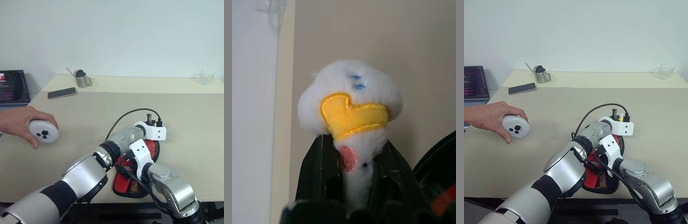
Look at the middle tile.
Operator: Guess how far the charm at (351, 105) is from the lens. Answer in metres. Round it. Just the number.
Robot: 0.07
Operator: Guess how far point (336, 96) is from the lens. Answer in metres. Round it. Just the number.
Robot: 0.07
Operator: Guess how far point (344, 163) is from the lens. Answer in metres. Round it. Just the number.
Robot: 0.06
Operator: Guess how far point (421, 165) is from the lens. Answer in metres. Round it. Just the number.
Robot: 0.11
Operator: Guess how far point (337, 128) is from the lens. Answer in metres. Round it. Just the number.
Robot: 0.07
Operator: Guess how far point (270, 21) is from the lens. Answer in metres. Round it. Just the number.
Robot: 0.62
